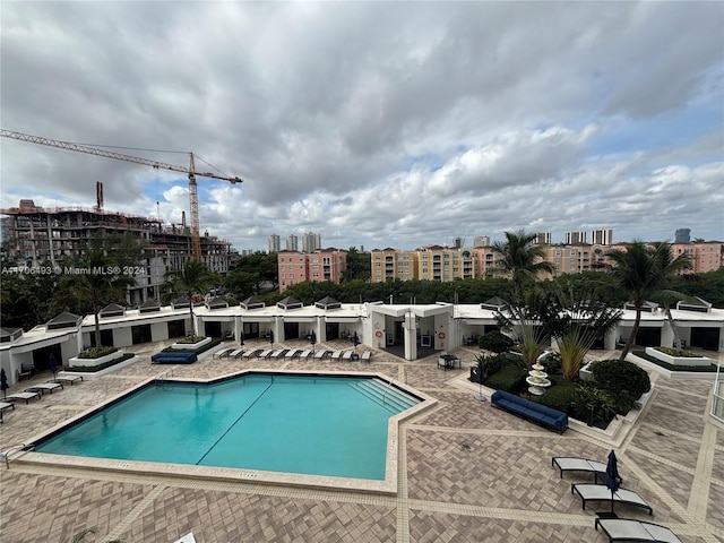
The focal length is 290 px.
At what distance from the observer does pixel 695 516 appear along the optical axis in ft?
21.6

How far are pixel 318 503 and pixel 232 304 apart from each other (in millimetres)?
23233

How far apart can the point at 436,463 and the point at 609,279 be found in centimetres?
1457

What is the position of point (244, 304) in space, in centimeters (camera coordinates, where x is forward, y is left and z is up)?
(2428, 973, -277)

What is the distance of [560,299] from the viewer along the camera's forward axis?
13969 millimetres

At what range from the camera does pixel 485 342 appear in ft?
55.4

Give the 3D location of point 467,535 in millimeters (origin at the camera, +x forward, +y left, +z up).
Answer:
(6188, -2240, -5593)

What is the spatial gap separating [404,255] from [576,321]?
205ft

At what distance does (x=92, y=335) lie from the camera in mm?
21531

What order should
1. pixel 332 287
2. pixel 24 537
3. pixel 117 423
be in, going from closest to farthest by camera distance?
pixel 24 537, pixel 117 423, pixel 332 287

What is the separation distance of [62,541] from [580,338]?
1782 cm

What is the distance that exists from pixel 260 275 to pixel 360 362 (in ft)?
179

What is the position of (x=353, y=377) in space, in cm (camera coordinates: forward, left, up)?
(1608, 47, -582)

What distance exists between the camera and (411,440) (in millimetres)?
9688

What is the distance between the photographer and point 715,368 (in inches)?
580

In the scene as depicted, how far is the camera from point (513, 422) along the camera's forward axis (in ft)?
35.0

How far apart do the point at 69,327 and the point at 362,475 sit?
848 inches

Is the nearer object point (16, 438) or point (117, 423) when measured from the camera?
point (16, 438)

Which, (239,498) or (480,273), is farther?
(480,273)

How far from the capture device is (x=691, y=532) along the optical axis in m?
6.18

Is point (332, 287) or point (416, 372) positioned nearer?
point (416, 372)

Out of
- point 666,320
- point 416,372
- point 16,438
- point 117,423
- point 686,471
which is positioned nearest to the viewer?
point 686,471

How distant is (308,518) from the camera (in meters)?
6.72
